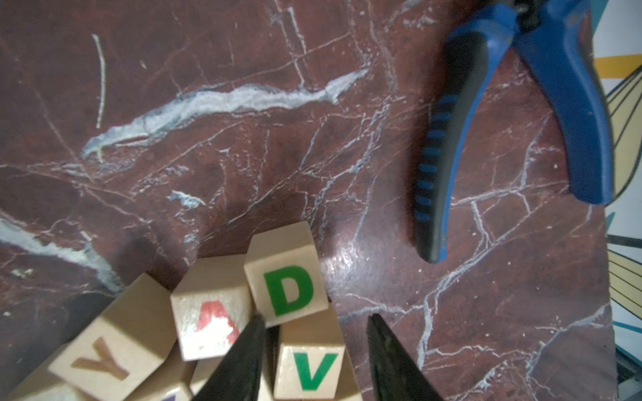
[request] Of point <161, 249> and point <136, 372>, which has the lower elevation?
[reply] It's point <161, 249>.
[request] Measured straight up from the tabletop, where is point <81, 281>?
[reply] Its height is 0 mm.
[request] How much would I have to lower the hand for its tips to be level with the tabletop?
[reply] I'd estimate 33 mm.
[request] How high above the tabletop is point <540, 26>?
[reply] Its height is 16 mm.
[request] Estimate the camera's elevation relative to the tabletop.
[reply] The camera is at 113 mm.
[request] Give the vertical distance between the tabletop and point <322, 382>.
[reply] It's 30 mm up.
